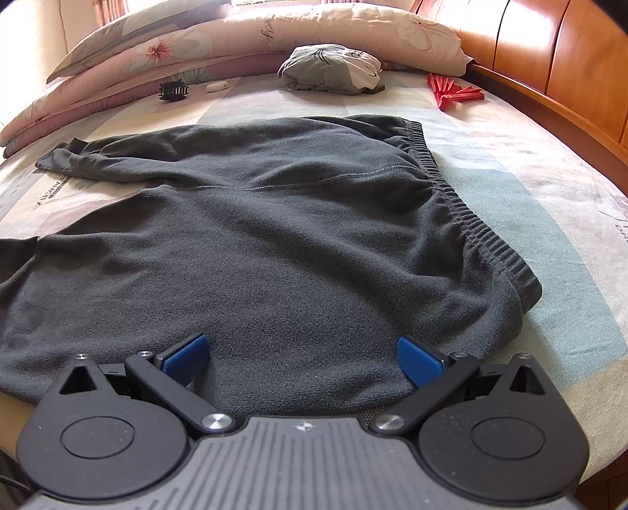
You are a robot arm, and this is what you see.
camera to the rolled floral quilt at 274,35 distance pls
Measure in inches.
23.0 inches.
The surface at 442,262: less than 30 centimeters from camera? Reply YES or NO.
YES.
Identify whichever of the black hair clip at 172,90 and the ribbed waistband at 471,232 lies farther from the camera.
The black hair clip.
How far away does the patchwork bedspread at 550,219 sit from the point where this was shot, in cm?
20.2 centimeters.
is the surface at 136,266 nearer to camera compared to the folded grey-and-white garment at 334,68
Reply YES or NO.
YES.
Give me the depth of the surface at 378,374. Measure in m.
0.134 meters.
